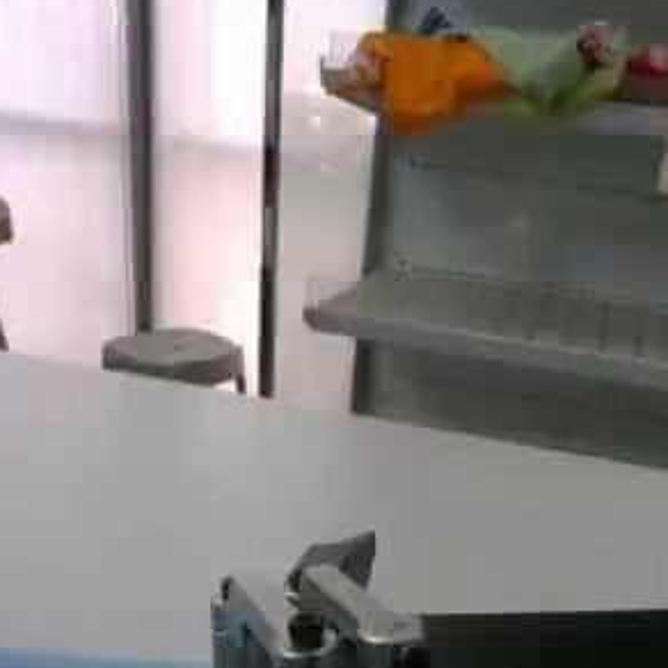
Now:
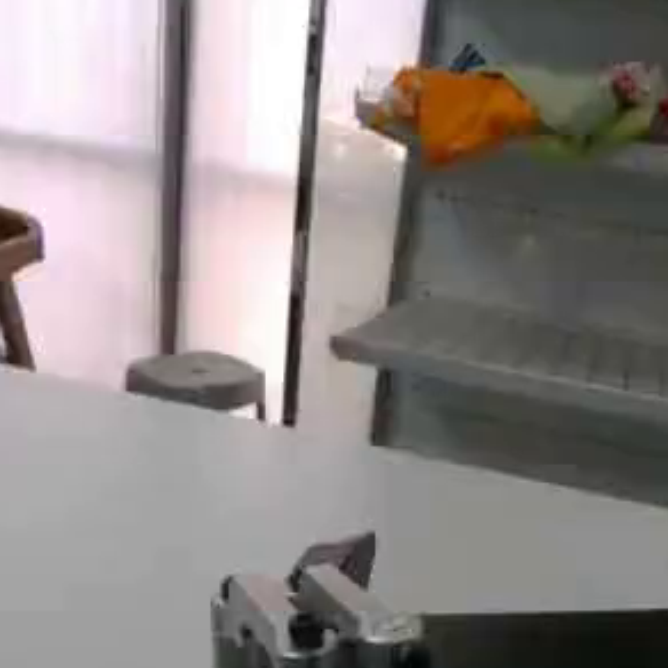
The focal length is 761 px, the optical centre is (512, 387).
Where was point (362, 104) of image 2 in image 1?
[327, 70]
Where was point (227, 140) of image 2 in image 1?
[194, 114]
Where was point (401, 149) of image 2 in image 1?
[370, 117]
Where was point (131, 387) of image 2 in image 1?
[108, 366]
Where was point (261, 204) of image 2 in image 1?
[232, 178]
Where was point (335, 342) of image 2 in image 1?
[309, 314]
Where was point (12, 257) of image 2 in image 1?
out of view
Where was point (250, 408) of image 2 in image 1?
[231, 382]
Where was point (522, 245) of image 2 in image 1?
[496, 211]
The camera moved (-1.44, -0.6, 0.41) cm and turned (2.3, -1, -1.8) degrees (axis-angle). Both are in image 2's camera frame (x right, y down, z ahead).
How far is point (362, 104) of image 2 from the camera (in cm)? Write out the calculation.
In image 1: (327, 70)
Lens distortion: small
Without the rotation = (327, 70) rotated by (-2.3, 1, 1.8) degrees = (353, 101)
Parallax in x = 353 - 362 = -9 px, too small to triangulate
Depth ≈ 113.2 cm
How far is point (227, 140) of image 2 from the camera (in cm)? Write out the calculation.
In image 1: (194, 114)
Lens distortion: small
Without the rotation = (194, 114) rotated by (-2.3, 1, 1.8) degrees = (222, 140)
Parallax in x = 222 - 227 = -5 px, too small to triangulate
Depth ≈ 182.5 cm
